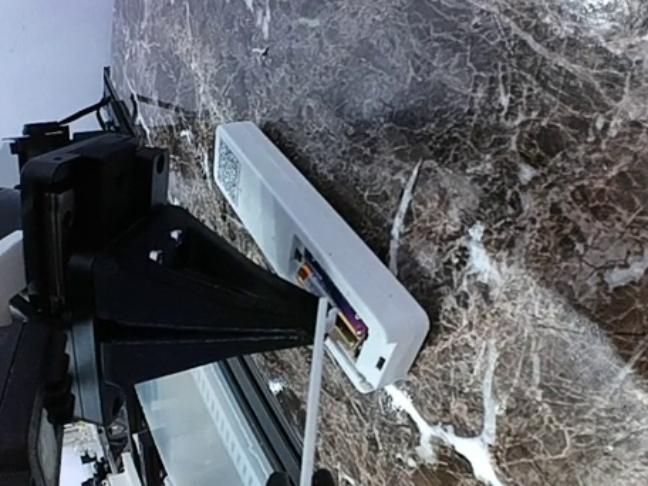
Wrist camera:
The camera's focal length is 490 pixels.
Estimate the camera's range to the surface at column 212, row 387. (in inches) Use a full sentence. In camera coordinates, the surface at column 212, row 387 has a depth of 14.9 in.
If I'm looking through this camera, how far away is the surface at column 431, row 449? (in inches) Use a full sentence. The camera is separated from the surface at column 431, row 449 by 6.6 in.
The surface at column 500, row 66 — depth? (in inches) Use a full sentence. From the lens, the surface at column 500, row 66 is about 4.8 in away.
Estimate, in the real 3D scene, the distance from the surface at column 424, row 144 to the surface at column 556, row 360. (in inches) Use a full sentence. The Euclidean distance from the surface at column 424, row 144 to the surface at column 556, row 360 measures 3.0 in.
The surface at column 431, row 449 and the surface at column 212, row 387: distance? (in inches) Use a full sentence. The 3D distance between the surface at column 431, row 449 and the surface at column 212, row 387 comes to 9.9 in.
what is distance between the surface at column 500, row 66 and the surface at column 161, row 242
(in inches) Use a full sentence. The actual distance between the surface at column 500, row 66 and the surface at column 161, row 242 is close to 4.9 in.
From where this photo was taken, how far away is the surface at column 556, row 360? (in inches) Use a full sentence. The camera is separated from the surface at column 556, row 360 by 4.7 in.
